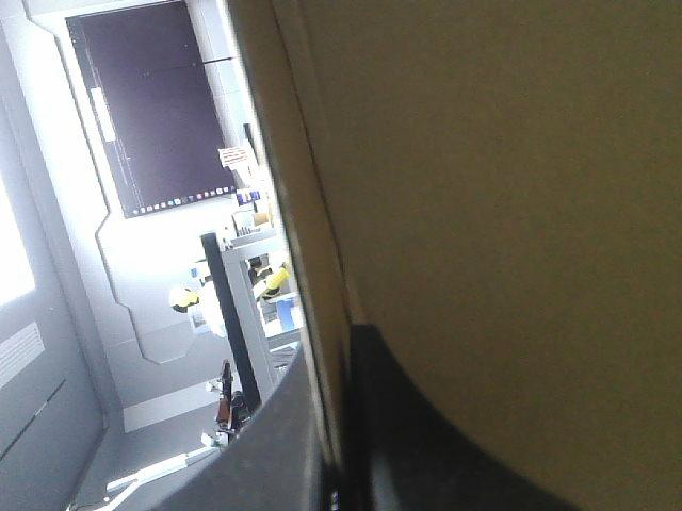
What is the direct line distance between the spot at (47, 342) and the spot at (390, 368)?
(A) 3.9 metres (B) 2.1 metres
(A) 3.9 metres
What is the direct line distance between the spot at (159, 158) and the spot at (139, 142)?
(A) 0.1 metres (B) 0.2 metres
(B) 0.2 metres
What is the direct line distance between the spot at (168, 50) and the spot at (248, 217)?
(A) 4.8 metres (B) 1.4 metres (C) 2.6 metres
(B) 1.4 metres
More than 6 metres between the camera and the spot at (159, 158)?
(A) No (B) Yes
(A) No
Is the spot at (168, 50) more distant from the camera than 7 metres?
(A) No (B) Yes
(A) No
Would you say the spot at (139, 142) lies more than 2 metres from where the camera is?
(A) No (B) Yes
(B) Yes
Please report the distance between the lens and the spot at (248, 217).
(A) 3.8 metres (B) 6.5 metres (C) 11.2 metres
(A) 3.8 metres
